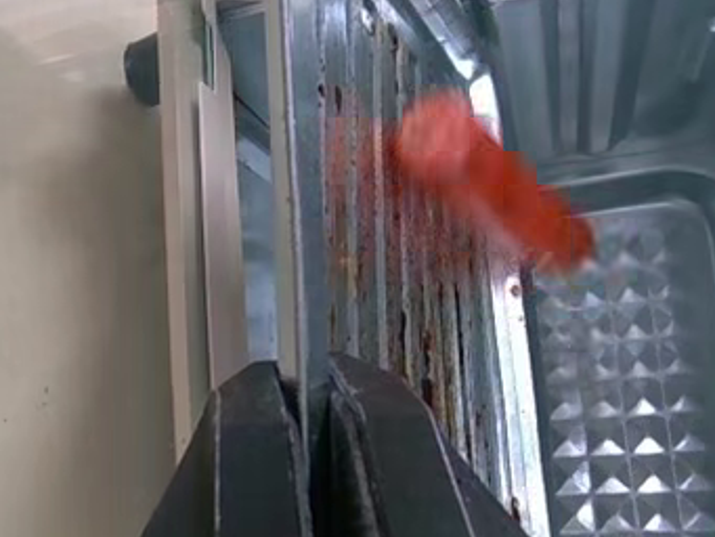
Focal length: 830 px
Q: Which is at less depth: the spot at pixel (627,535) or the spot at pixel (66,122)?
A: The spot at pixel (66,122)
